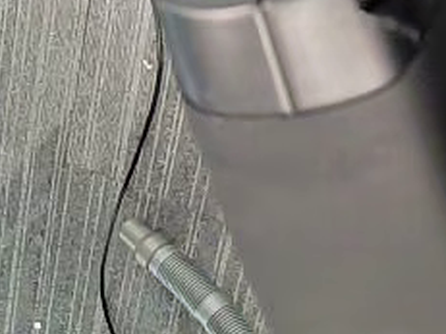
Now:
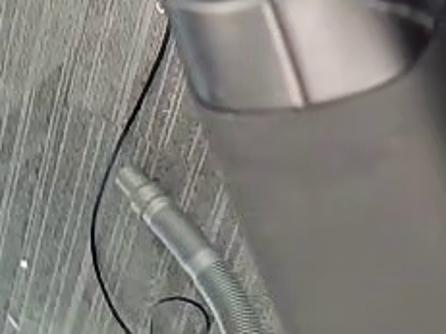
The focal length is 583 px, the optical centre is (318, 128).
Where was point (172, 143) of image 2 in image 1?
[172, 192]
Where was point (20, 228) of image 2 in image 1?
[31, 290]
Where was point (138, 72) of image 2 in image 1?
[132, 128]
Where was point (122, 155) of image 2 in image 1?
[124, 209]
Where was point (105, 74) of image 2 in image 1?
[101, 132]
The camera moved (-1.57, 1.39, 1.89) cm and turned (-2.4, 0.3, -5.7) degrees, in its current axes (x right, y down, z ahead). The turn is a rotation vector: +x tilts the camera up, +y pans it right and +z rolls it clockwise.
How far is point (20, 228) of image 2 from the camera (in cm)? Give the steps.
Match in image 1: (31, 290)
Lens distortion: small
Without the rotation = (31, 290) rotated by (2.4, -0.3, 5.7) degrees = (17, 235)
Parallax in y = 235 - 228 = 7 px, too small to triangulate
Depth: about 77.3 cm
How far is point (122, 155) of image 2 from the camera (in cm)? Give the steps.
Match in image 1: (124, 209)
Lens distortion: small
Without the rotation = (124, 209) rotated by (2.4, -0.3, 5.7) degrees = (116, 165)
Parallax in y = 165 - 155 = 10 px
Pixels from centre = 165 - 128 = 37 px
Depth = (focal length * move down - pixels from centre * move ahead) / parallax = (583 * 1.39 - 37 * 1.89) / 10 = (810.37 - 69.93) / 10 = 740.44 / 10 = 74.0 cm
